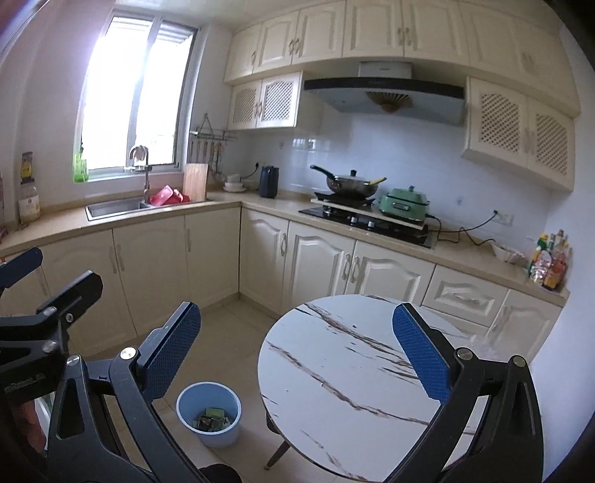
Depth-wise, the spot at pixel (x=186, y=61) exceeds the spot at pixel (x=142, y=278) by three hundred thirteen millimetres.
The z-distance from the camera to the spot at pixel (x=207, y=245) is one thousand two hundred seventy-three millimetres.
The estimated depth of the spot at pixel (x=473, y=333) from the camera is seven hundred thirty-four millimetres.
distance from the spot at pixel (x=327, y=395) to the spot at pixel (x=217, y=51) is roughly two thousand one hundred seventy-four millimetres
